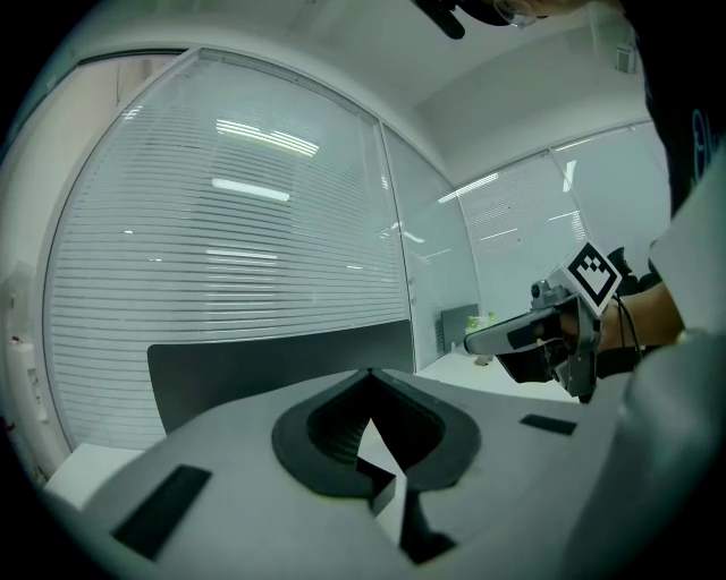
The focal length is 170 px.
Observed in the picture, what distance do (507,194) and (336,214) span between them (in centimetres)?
189.5

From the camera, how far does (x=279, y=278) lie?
0.43 metres

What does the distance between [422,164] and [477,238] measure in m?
0.97

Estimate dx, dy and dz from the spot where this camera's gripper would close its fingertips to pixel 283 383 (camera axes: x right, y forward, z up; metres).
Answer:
(-0.203, 0.240, -0.177)

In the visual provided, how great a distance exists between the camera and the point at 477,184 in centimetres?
158.2

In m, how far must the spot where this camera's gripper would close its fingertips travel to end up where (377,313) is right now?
0.52

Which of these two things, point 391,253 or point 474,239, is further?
point 474,239

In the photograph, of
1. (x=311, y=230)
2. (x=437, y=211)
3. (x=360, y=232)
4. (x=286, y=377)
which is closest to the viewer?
(x=286, y=377)

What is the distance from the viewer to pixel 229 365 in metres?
0.28

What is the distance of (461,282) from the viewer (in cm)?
125.5

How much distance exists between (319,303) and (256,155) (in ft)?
1.72

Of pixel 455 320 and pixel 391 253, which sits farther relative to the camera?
pixel 455 320

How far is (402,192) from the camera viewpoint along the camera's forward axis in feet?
2.96

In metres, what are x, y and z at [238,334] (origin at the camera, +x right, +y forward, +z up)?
(-0.296, 0.338, -0.114)

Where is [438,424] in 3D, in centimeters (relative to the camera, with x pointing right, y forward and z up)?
(2.7, 5.0, -5.1)

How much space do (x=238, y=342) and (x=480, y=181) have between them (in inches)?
94.50

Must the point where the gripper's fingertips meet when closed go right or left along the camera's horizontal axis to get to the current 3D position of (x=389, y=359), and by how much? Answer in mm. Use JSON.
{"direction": "right", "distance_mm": 78}

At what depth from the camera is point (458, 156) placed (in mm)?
1696

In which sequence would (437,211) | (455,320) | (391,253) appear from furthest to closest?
(437,211), (455,320), (391,253)

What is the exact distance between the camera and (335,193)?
0.60 m

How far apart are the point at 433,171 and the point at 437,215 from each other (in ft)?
2.03

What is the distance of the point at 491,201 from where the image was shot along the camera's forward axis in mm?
1486

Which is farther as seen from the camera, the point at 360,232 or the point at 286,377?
the point at 360,232

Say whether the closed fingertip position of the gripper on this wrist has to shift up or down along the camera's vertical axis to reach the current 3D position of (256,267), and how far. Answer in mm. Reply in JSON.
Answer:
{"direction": "up", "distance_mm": 100}

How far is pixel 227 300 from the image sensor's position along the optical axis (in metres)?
0.34

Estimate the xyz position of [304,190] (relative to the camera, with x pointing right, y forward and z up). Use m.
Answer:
(-0.207, 0.517, 0.324)

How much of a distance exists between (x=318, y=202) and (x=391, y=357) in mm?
611
